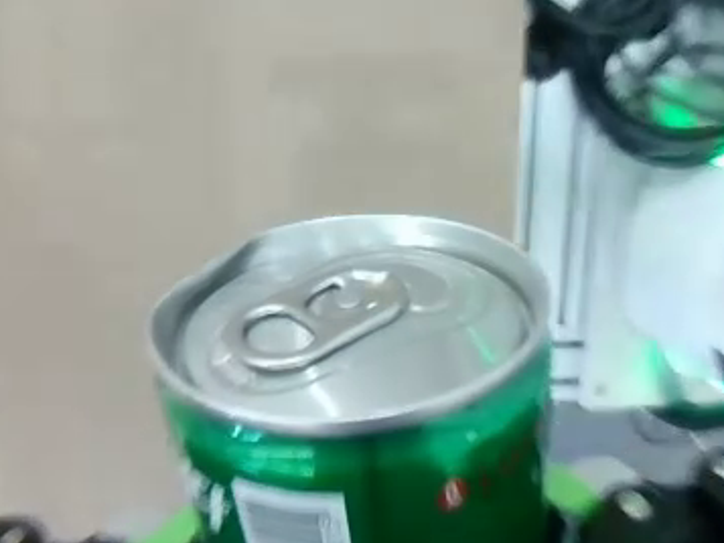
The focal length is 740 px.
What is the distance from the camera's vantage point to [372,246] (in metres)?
0.125

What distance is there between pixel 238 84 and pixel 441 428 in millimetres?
268

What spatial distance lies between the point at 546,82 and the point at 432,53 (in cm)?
15.4

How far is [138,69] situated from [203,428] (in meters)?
0.268

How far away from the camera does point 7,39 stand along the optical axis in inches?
12.42

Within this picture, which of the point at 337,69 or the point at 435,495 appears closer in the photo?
the point at 435,495

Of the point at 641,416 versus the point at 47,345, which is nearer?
the point at 47,345

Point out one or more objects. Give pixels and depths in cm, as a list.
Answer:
- green drink can (364,503): 9.0 cm

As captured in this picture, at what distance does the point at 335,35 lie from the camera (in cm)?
32.0

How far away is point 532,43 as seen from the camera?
1.380 ft

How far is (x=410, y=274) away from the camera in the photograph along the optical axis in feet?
0.380

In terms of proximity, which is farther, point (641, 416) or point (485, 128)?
point (641, 416)

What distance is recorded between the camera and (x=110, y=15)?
0.314 m

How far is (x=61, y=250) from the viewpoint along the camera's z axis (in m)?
0.346

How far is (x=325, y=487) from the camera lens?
0.090 m

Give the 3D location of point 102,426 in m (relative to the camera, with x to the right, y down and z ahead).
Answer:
(-0.139, 0.085, 0.375)

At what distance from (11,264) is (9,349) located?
49 mm

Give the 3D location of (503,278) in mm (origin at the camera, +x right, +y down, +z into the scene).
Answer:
(22, 1, 111)
